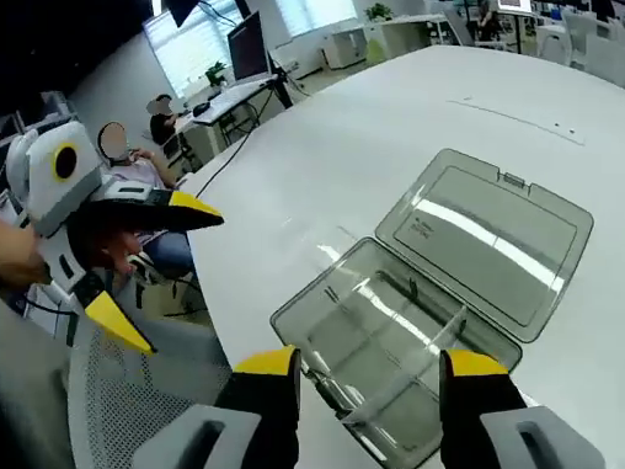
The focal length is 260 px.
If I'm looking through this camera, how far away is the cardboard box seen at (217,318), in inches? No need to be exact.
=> There isn't a cardboard box in this view.
Point to a desk.
=> (316,182)
